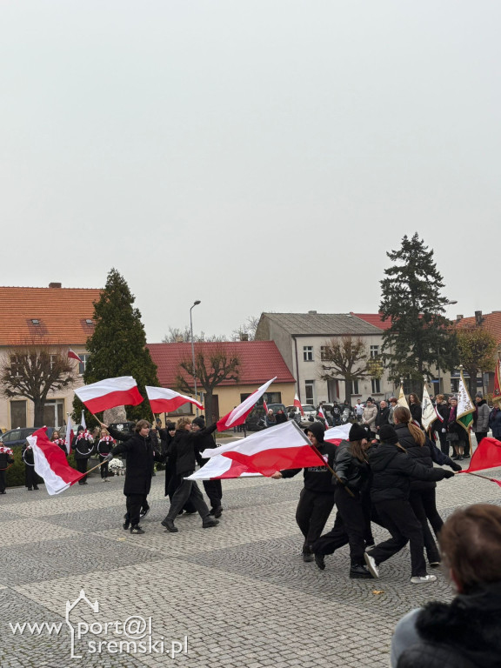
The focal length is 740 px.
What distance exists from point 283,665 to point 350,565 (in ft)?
11.6

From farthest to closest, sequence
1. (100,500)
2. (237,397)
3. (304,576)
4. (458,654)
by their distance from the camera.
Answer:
1. (237,397)
2. (100,500)
3. (304,576)
4. (458,654)

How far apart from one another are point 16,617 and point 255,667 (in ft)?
9.48

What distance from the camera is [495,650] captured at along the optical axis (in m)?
2.26

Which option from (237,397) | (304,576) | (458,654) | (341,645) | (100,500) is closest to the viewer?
(458,654)

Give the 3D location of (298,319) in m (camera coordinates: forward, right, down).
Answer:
(67.44, 4.40, -1.31)

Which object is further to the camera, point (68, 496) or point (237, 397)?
point (237, 397)

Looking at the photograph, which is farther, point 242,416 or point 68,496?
point 68,496

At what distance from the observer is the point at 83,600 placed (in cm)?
769

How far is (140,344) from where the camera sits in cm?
4203

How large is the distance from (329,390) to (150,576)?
55.8m

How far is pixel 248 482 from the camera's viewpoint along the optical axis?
19453mm

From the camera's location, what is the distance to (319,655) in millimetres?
5656

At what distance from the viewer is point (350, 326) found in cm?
6844

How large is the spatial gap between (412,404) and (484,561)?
19.9 meters

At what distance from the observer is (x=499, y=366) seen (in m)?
18.4

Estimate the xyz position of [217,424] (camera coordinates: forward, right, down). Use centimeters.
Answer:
(1166, -53, 143)

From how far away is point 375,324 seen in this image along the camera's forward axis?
73500 millimetres

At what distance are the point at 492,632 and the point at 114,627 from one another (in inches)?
203

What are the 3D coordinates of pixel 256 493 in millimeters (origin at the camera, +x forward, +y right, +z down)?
(16672, 127, 3595)

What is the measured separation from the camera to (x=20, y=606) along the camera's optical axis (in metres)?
7.60

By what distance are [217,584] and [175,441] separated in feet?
15.4

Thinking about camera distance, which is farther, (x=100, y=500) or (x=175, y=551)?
(x=100, y=500)
